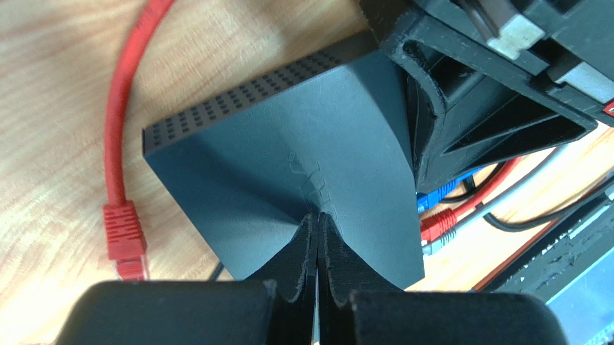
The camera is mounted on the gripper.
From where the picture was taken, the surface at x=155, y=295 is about 0.032 meters away.
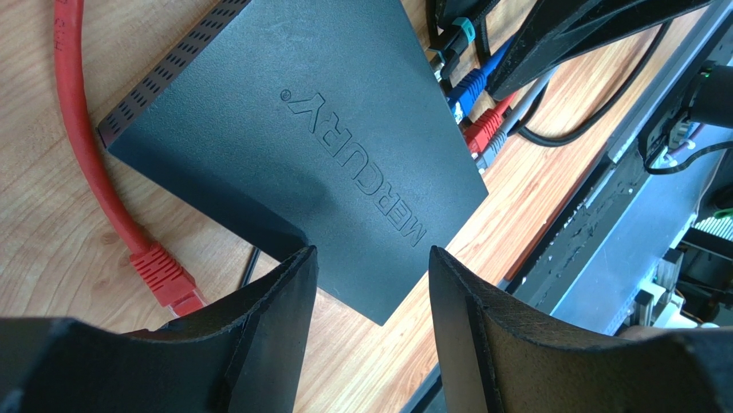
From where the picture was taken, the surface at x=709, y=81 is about 0.398 meters away.
